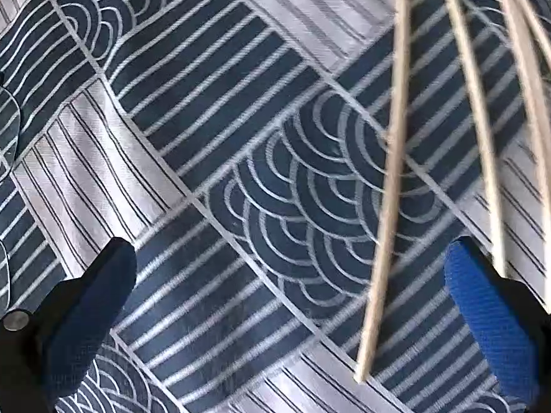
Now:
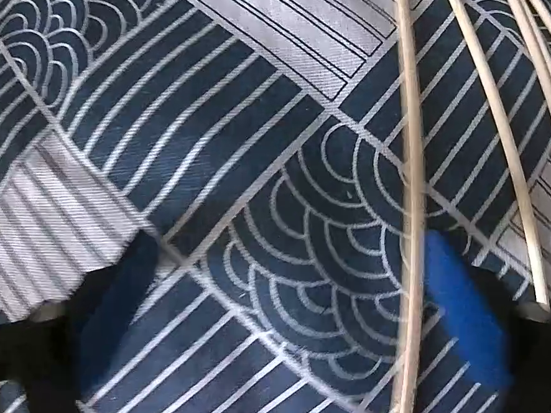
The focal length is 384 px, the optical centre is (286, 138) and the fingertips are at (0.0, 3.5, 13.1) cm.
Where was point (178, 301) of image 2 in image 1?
[182, 227]
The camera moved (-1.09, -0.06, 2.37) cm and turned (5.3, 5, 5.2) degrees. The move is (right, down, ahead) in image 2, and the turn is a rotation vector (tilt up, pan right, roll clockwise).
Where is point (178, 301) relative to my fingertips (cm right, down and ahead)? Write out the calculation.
In image 1: (182, 227)
Lens distortion: too large to triangulate
Depth ≈ 9.3 cm
Right of the camera ≈ -2.9 cm
Down from the camera ≈ 4.3 cm
Offset = (right, down, depth) − fingertips = (-2.9, 4.3, 9.3) − (0.0, 3.5, 13.1) = (-2.9, 0.8, -3.8) cm
Would closing now pinch that exact spot? maybe
